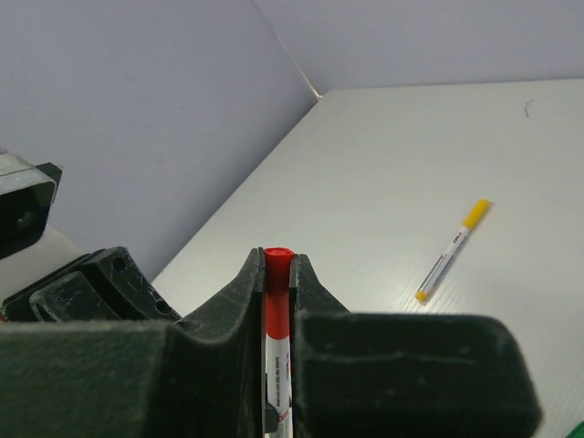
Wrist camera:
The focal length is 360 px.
Prompt: i need the depth for the point at (429, 38)
Give it in cm.
Response: 57.0

Prompt: If I'm looking through this camera, how far away is the point at (101, 222) in cm?
Response: 70.3

Prompt: Depth reading at the point at (113, 204) in cm?
Response: 70.9

